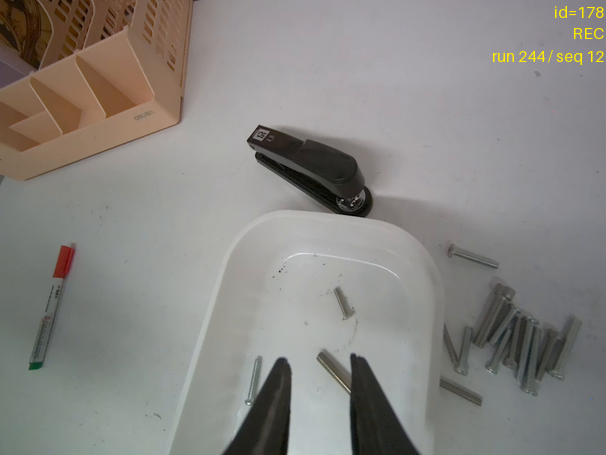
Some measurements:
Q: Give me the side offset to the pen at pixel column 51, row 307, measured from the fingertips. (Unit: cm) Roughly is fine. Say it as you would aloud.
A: thirty-three centimetres to the left
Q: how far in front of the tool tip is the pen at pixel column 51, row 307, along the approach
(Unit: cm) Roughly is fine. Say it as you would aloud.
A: eighteen centimetres
